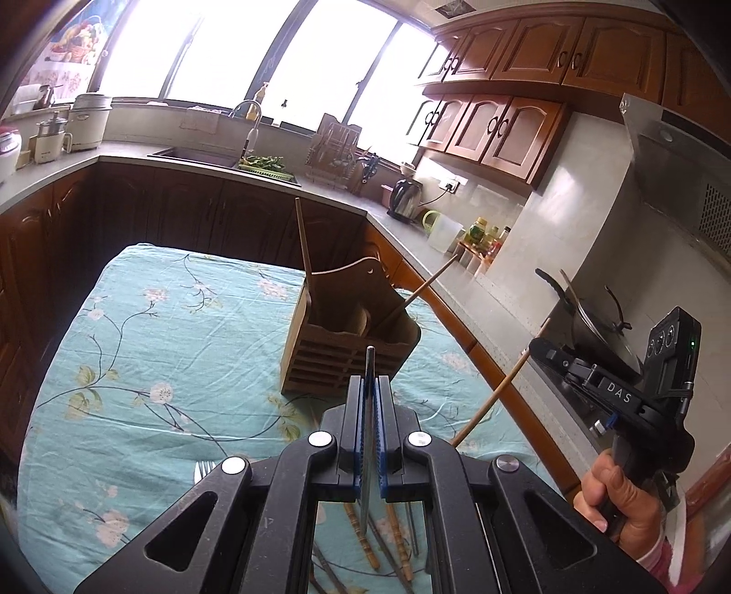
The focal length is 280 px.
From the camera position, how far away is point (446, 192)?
1.799 metres

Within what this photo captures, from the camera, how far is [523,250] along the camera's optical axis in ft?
3.280

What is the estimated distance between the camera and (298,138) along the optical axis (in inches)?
56.48

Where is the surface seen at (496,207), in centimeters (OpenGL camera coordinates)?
(77.0, 60.5, -150.0)

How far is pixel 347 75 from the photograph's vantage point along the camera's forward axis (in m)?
1.347

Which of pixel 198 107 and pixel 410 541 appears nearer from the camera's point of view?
pixel 410 541

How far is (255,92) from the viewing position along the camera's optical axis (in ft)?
4.136

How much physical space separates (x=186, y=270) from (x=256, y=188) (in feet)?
2.709

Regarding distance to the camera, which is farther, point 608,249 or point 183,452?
point 608,249

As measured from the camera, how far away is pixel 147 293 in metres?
0.381

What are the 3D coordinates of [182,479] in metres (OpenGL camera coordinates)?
(-0.170, -0.157, -0.191)

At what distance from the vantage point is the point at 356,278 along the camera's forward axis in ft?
1.184

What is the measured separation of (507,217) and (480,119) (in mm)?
593

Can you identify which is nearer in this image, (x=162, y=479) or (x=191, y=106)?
(x=162, y=479)

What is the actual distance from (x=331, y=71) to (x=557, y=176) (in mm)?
1420

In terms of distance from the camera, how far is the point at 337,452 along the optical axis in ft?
0.255

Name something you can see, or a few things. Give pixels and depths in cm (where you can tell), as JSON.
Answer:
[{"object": "thin grey metal chopstick", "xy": [369, 366]}, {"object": "glossy steel fork", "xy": [203, 471]}, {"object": "cabinets", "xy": [503, 133], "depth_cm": 110.4}]

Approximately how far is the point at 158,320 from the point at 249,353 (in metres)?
0.155
